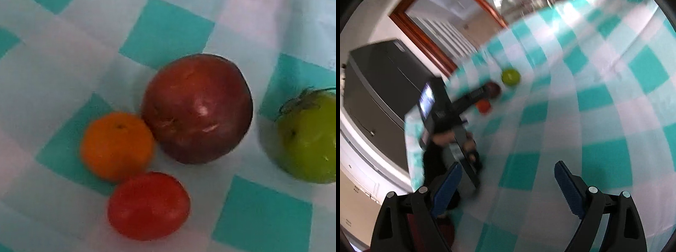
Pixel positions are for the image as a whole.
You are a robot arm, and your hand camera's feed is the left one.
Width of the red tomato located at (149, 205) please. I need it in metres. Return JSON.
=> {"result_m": 0.042}
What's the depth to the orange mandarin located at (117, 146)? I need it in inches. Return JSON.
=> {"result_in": 7.4}
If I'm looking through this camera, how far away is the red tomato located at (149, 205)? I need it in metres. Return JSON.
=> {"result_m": 0.163}
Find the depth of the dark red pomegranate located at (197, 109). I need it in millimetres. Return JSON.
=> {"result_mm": 193}
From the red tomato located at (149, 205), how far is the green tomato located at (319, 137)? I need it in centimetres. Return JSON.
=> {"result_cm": 11.4}
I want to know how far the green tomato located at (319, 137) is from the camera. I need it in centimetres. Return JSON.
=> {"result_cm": 20.1}
